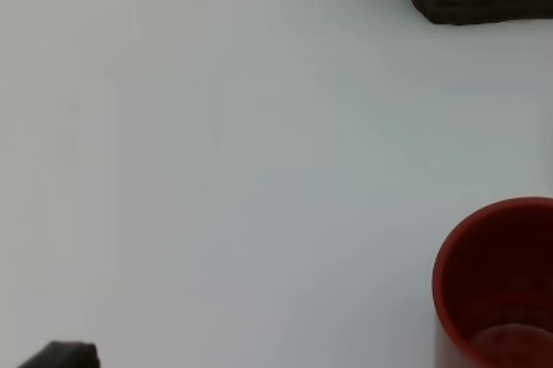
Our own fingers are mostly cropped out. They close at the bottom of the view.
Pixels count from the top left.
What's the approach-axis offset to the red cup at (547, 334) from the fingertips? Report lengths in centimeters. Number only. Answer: 23.2
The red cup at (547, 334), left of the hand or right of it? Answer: right
